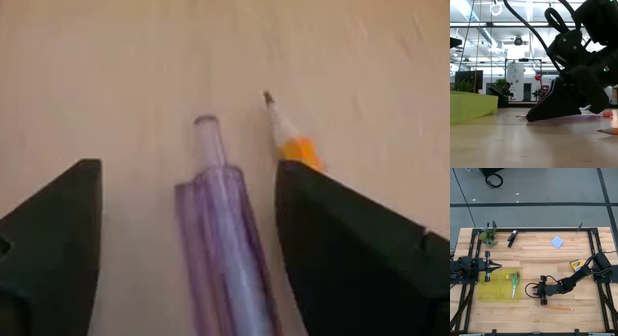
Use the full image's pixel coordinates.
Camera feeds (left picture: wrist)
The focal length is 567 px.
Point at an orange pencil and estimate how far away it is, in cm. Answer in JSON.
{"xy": [290, 138], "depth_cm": 12.2}
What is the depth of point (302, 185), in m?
0.093
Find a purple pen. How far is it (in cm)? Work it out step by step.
Location: (232, 257)
Edge pixels: (186, 264), (263, 252)
Size in the image = √((263 − 186)² + (264 − 252)²) = 78 px
Physical size ≈ 1.5 cm
Distance = focal length × physical size ÷ size in the image = 567 × 1.5 ÷ 78 = 10.9 cm
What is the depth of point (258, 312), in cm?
10.0
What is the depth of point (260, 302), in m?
0.101
